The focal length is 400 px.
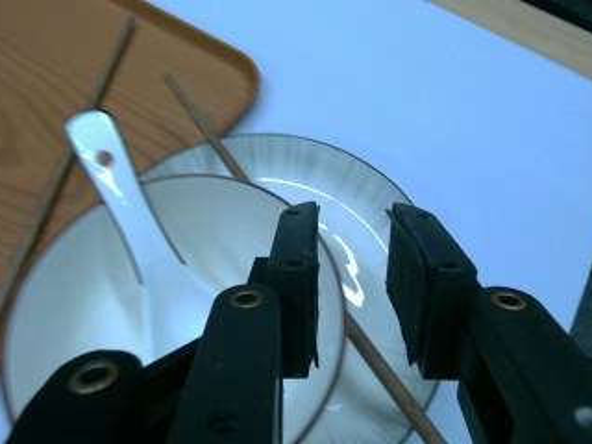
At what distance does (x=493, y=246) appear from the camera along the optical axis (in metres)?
0.24

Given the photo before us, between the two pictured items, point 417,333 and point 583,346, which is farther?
point 583,346

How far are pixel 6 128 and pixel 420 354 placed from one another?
0.937 ft

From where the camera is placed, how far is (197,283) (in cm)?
17.1

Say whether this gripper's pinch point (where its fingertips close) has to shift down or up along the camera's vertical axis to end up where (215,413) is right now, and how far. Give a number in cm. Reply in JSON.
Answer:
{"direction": "down", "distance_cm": 1.7}

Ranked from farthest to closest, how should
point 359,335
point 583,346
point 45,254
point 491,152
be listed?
point 583,346 > point 491,152 > point 359,335 > point 45,254

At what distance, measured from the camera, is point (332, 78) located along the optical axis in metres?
0.29

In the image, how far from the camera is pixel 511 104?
289 millimetres

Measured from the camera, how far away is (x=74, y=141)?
0.15 metres

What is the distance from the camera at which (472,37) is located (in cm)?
32.0

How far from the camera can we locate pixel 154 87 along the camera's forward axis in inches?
10.97

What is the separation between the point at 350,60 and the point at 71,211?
0.709 ft

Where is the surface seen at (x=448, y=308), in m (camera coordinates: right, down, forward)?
(0.029, 0.016, 0.075)

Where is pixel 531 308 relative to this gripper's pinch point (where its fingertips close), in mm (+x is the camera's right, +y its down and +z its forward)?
(25, 8, -46)

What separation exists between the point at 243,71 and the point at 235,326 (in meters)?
0.25

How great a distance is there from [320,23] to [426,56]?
0.288 ft

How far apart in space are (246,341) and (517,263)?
0.727 ft

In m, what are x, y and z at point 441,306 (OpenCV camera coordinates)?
(0.028, 0.016, 0.075)

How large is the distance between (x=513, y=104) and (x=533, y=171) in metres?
0.06

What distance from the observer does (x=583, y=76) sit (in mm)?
306

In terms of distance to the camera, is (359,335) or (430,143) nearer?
(359,335)

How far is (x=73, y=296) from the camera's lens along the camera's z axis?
159 mm

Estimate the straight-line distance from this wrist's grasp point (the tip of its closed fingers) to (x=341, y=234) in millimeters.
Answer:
113

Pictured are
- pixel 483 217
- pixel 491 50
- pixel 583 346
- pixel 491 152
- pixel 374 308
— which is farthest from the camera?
pixel 583 346

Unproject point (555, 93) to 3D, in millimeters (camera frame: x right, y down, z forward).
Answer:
(200, -99, 296)

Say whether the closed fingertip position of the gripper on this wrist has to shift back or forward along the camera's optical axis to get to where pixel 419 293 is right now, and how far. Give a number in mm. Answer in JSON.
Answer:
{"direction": "back", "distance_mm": 32}

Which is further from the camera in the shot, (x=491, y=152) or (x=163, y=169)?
(x=491, y=152)
